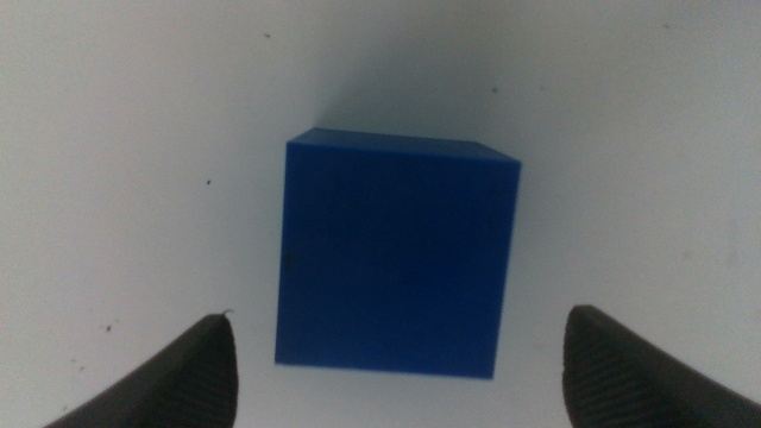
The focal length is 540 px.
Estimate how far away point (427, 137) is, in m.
0.164
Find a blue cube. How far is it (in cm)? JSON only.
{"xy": [400, 207], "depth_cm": 12.0}
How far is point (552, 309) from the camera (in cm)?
18.0
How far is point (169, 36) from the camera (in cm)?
15.8
